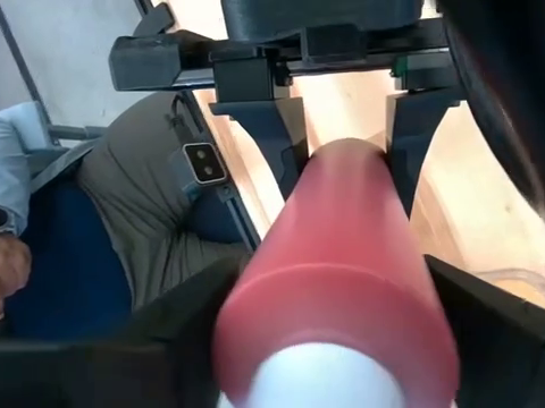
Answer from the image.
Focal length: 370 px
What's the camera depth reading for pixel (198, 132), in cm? 41.1 cm
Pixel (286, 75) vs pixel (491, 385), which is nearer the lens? pixel (491, 385)
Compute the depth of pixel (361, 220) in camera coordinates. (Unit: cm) 8.1 cm
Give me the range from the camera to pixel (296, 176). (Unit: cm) 16.1 cm
